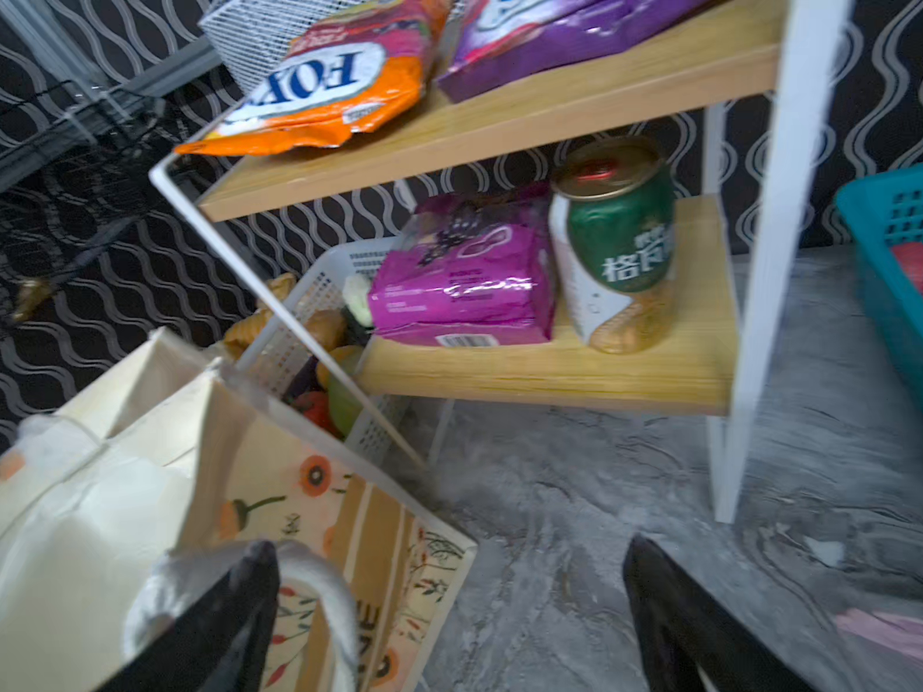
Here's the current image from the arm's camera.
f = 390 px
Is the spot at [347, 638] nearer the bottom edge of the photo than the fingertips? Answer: yes
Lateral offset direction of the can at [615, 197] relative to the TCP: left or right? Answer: right
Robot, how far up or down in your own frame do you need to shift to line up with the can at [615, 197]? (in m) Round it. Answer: 0.06 m up
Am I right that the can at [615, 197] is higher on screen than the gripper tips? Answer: yes
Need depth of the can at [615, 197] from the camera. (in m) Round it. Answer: 0.19 m
